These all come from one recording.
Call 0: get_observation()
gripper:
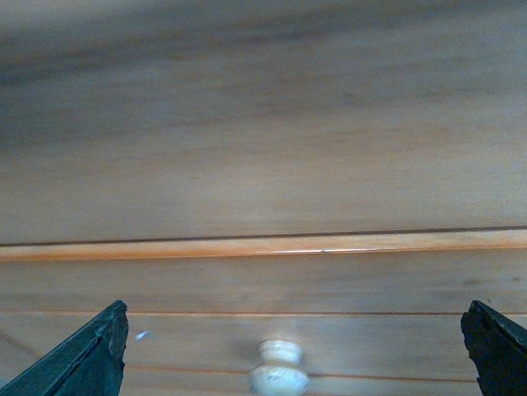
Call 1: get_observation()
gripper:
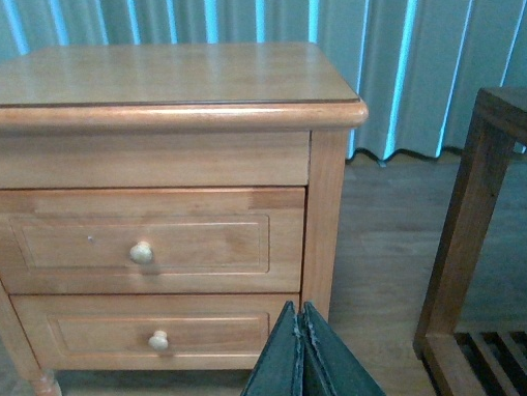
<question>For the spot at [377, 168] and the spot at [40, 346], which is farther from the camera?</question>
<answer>I'd go with the spot at [377, 168].</answer>
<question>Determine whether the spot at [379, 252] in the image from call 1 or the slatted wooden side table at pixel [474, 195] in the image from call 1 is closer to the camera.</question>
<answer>The slatted wooden side table at pixel [474, 195] in the image from call 1 is closer to the camera.</answer>
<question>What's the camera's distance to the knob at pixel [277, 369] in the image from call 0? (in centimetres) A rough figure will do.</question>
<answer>Close to 16 cm.</answer>
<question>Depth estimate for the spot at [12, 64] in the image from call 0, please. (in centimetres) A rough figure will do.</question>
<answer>The spot at [12, 64] in the image from call 0 sits about 8 cm away.</answer>
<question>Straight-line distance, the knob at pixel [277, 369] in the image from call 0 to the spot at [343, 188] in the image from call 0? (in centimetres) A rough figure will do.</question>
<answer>Straight line: 9 cm.</answer>
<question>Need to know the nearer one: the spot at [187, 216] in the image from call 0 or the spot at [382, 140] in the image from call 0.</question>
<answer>It looks like the spot at [382, 140] in the image from call 0 is nearer.</answer>
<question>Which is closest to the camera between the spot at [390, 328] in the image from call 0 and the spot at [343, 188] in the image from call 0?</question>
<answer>That would be the spot at [343, 188] in the image from call 0.</answer>
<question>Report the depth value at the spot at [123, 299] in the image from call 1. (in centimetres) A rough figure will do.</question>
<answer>51 cm from the camera.</answer>
